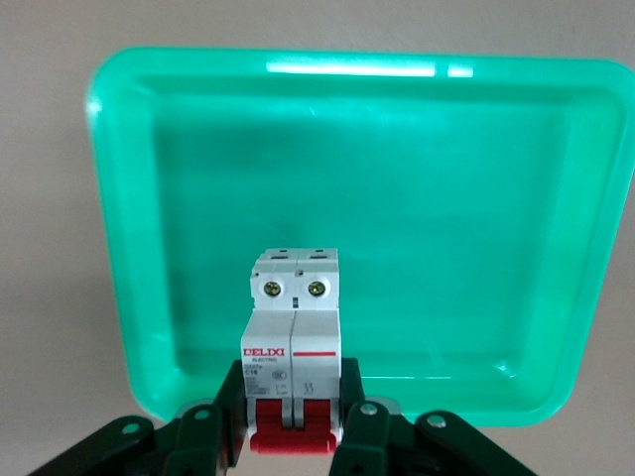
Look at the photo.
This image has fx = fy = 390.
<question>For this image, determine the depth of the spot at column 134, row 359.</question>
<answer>27.8 centimeters</answer>
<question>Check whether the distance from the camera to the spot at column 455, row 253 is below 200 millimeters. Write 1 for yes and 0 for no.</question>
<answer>0</answer>
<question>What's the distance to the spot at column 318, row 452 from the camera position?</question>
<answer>13.6 centimeters</answer>
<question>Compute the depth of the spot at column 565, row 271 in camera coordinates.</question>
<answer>27.0 centimeters</answer>
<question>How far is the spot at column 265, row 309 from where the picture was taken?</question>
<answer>15.5 centimeters</answer>
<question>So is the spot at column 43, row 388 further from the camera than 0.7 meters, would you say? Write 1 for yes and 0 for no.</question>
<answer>0</answer>
